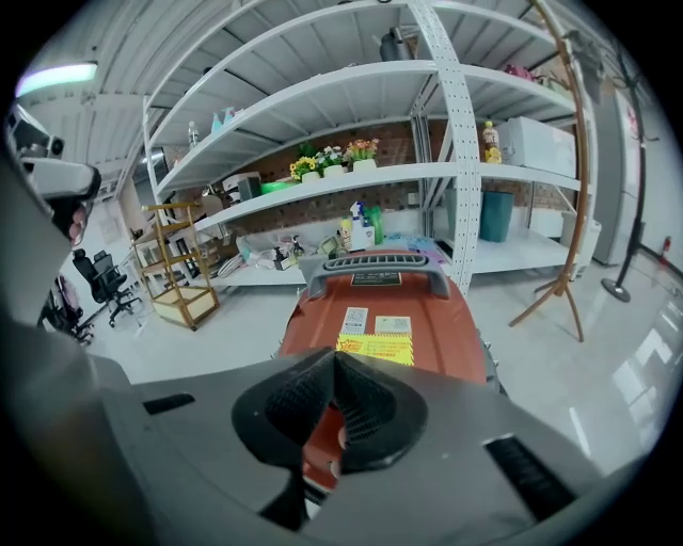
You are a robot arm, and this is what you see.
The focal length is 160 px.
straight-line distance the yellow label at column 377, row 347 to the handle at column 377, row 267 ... 7.3 cm
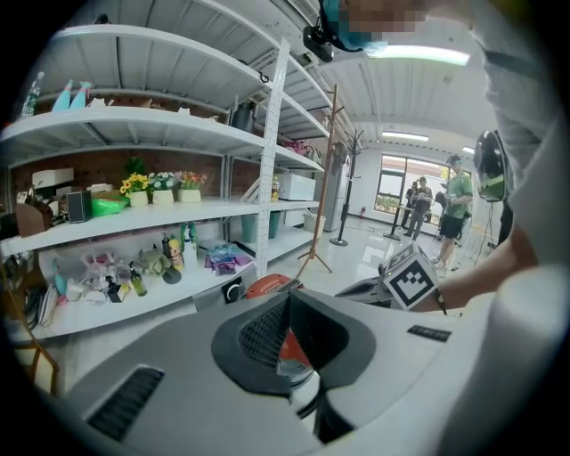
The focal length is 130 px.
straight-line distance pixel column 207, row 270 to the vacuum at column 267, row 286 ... 62.0 cm
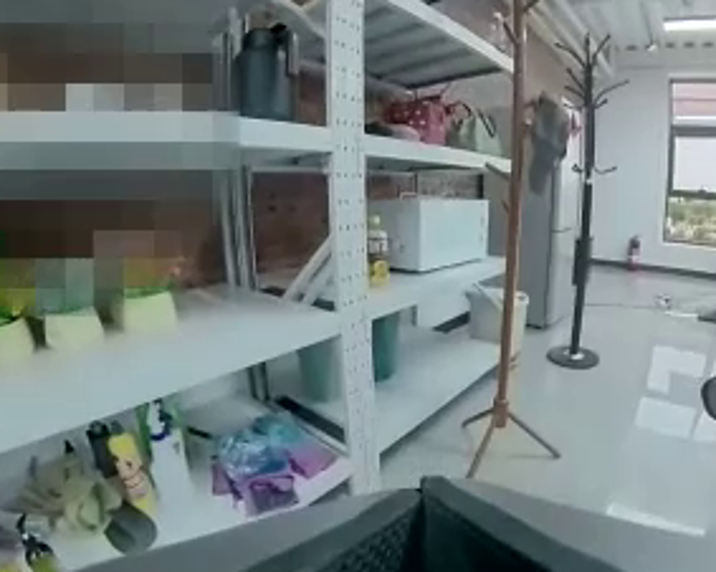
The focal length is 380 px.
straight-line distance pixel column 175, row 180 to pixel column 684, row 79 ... 568.8 cm
